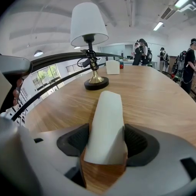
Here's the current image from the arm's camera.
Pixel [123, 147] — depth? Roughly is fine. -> Depth: 7 centimetres.
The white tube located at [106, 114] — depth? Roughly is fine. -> Depth: 10 centimetres.
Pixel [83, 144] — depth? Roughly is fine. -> Depth: 7 centimetres.
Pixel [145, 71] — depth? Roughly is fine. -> Depth: 40 centimetres.
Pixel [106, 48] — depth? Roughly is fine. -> Depth: 384 centimetres.
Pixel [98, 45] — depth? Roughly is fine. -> Depth: 387 centimetres.
